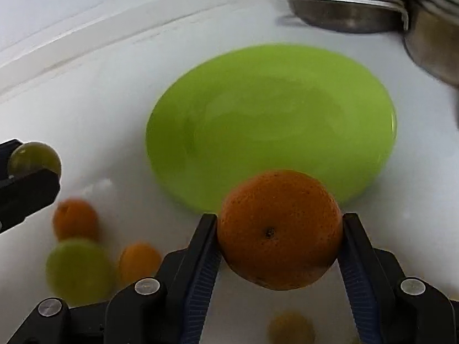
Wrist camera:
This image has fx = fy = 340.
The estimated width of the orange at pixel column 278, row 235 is 1.6 in.
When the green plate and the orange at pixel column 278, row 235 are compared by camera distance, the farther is the green plate.
